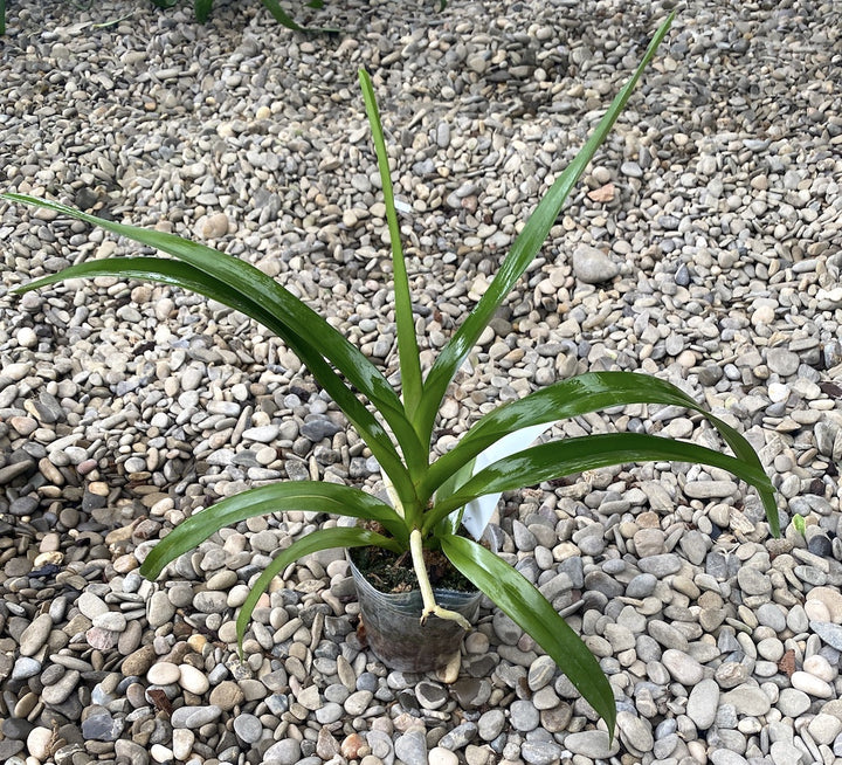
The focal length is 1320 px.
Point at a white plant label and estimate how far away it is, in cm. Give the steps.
Location: (485, 459)
Endpoints: (467, 529), (533, 425)
Span in pixels = sqrt((533 - 467)^2 + (529 - 425)^2) = 123 px
True span ≈ 9.4 cm
Distance = focal length * true span / span in pixels = 1320 * 9.4 / 123 = 100.9 cm
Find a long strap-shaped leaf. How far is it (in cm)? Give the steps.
Location: (519, 254)
Endpoints: (418, 429), (674, 12)
Span in pixels = sqrt((674 - 418)^2 + (429 - 12)^2) = 489 px
True span ≈ 36.3 cm
Distance = focal length * true span / span in pixels = 1320 * 36.3 / 489 = 98.0 cm
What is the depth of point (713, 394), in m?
1.305
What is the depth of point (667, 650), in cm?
107.9
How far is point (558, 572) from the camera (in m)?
1.140
